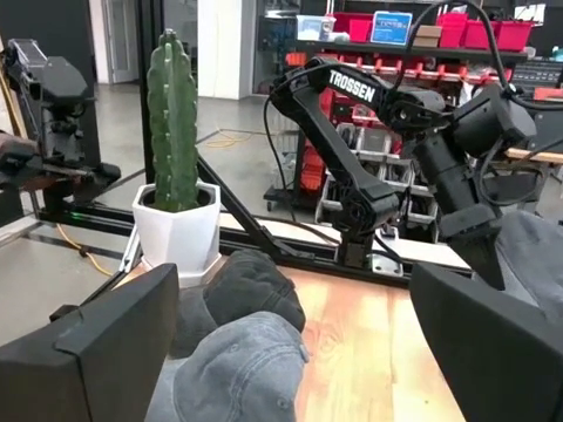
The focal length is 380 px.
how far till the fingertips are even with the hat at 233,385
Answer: About 0.143 meters.
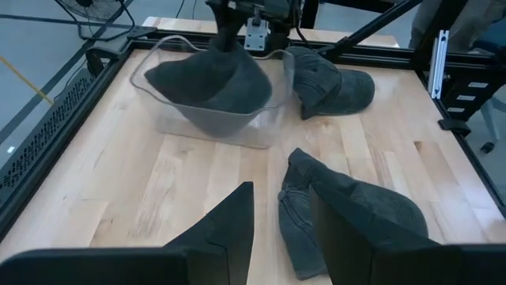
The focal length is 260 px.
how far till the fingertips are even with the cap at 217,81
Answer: About 0.324 meters.
